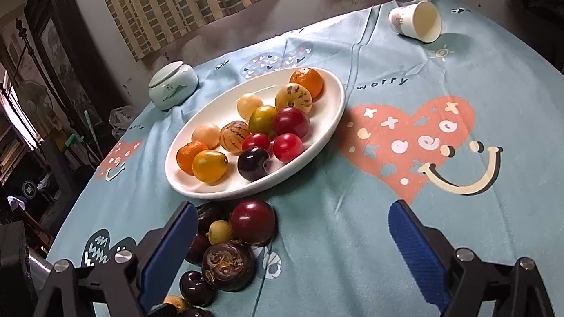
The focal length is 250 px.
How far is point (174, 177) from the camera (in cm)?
28.4
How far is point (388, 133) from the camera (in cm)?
24.9
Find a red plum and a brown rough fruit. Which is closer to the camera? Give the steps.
Red plum: at (252, 221), depth: about 19.8 cm
Brown rough fruit: at (228, 266), depth: about 17.8 cm
Compare the depths: 17.8 < 19.8
Closer to the camera: brown rough fruit
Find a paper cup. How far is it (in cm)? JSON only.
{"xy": [417, 23], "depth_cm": 35.1}
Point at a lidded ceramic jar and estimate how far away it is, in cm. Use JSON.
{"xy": [172, 85], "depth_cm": 54.5}
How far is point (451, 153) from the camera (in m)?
0.195
